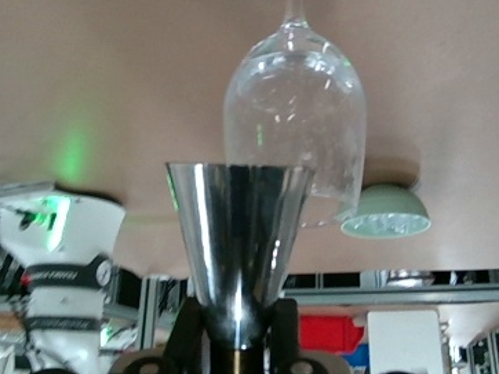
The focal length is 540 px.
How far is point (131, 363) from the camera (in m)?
0.122
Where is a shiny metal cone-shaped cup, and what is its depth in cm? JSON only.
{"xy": [237, 210], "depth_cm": 13.3}
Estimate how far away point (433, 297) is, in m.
1.973
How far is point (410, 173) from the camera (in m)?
0.759
